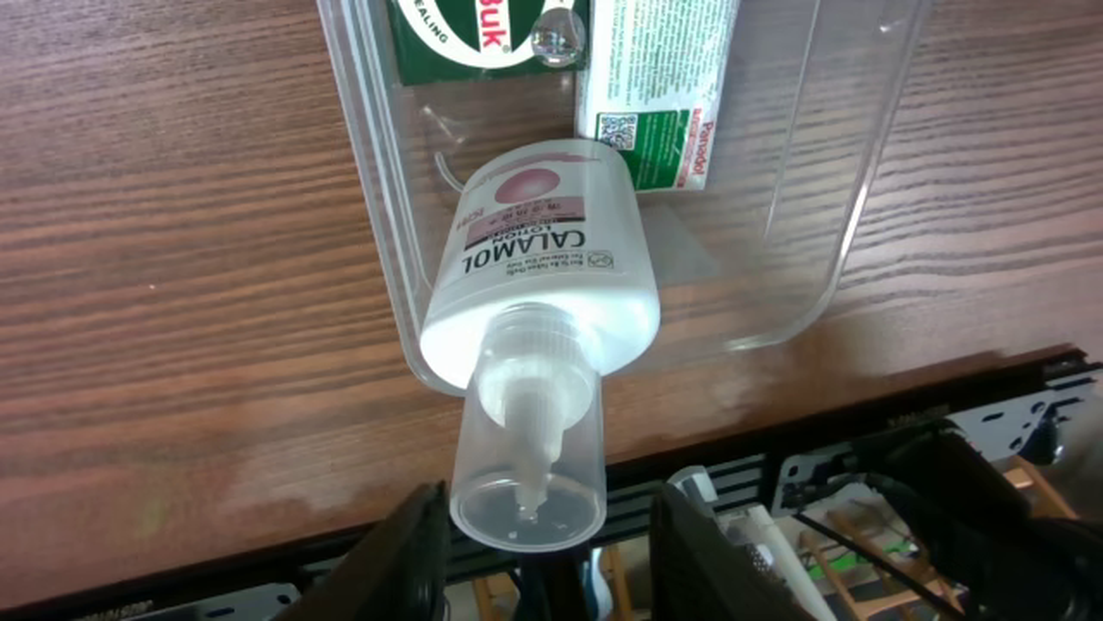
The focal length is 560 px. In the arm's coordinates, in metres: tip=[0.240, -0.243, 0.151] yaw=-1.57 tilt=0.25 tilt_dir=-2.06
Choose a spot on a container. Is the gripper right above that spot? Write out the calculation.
Container: pixel (748, 238)
Going straight down, the gripper lands at: (464, 181)
Offset right in the image ≈ 0.137 m
Offset up in the image ≈ -0.039 m
Image right, in the arm's axes = (cos(yaw), sin(yaw)) = (cos(-1.57), sin(-1.57)) = (0.001, -1.000)
Image up, in the arm's axes = (-sin(yaw), cos(yaw)) = (1.000, 0.001)
Move = offset right × image right + offset up × image up = 0.137 × (0.001, -1.000) + (-0.039) × (1.000, 0.001) = (-0.039, -0.137) m
Target = tip + move = (0.240, -0.243) + (-0.039, -0.137) = (0.201, -0.380) m
Distance to move = √((-0.039)² + (-0.137)²) = 0.142 m
Lined up (within 0.02 m)? 0.142 ≥ 0.02, so no
